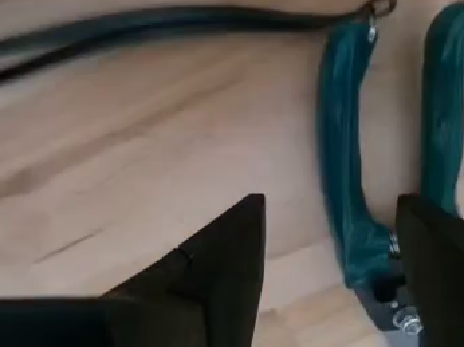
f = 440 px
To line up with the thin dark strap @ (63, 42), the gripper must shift left.
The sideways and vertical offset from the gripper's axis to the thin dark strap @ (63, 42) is 7.5 centimetres left and 4.0 centimetres up.
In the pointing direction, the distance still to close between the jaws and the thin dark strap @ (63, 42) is 2.6 centimetres.
